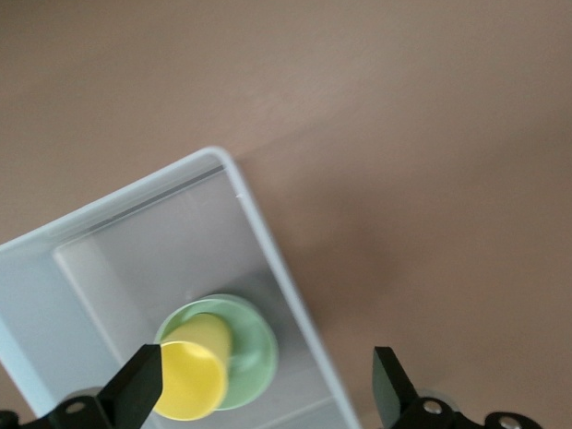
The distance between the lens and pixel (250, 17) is 13.5 inches.
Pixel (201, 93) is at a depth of 14.0 inches.
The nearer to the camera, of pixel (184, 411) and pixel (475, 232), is pixel (184, 411).
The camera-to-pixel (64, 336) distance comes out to 14.3 inches.
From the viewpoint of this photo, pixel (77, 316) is 15.2 inches away.
